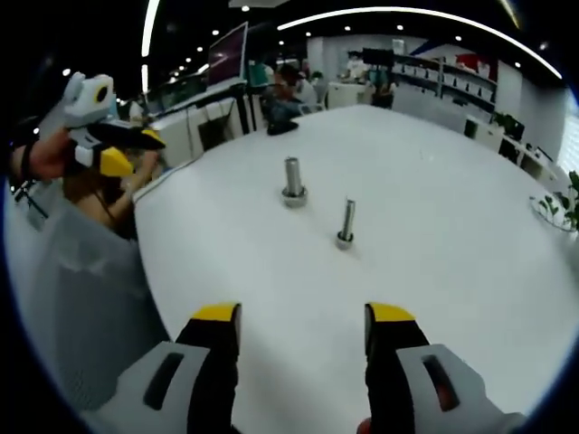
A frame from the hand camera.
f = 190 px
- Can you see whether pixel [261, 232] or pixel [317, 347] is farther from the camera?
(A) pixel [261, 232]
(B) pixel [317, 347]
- (A) pixel [261, 232]
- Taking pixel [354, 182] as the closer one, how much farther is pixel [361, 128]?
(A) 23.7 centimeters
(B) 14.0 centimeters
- (A) 23.7 centimeters
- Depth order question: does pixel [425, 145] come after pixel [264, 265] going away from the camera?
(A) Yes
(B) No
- (A) Yes
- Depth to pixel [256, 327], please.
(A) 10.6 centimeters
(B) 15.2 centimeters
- (B) 15.2 centimeters
